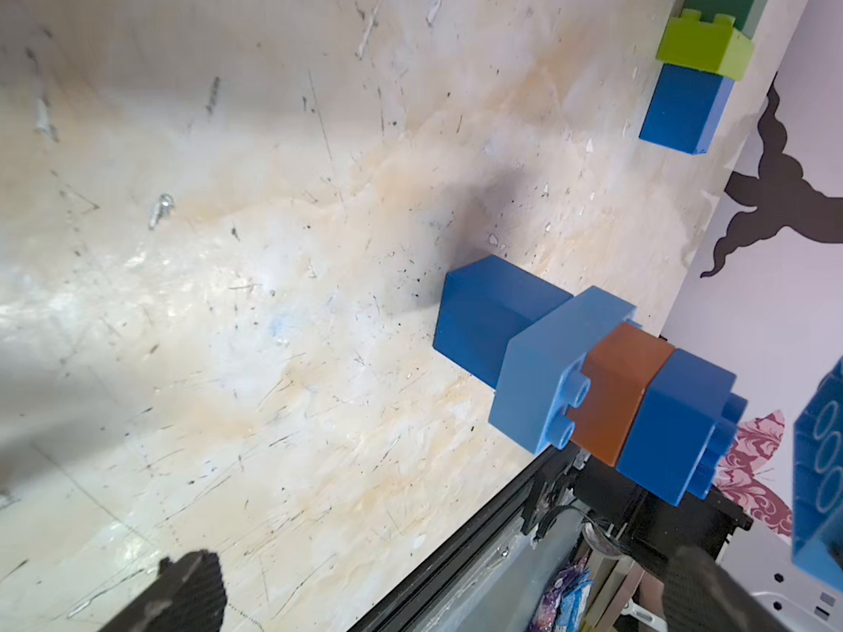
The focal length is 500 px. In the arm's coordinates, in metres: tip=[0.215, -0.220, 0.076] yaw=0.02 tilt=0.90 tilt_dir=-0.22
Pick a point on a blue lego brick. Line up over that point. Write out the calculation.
Blue lego brick: at (543, 384)
Where the gripper would land: (239, 403)
Gap right in the picture ≈ 0.066 m
Gap up in the picture ≈ -0.011 m, after correcting for the viewing angle (in raw pixels, the point is above the landing spot)
Picture right, in the arm's axes = (cos(yaw), sin(yaw)) = (cos(0.02), sin(0.02)) = (1.000, 0.020)
Picture up, in the arm's axes = (-sin(yaw), cos(yaw)) = (-0.020, 1.000)
Move = gap right · picture right + gap up · picture up = 0.066 · (1.000, 0.020) + (-0.011) · (-0.020, 1.000) = (0.066, -0.010) m
New position = tip + move = (0.215, -0.220) + (0.066, -0.010) = (0.281, -0.230) m
Distance to move = √(0.066² + (-0.010)²) = 0.067 m
Already lined up (within 0.02 m)? 0.067 ≥ 0.02, so no
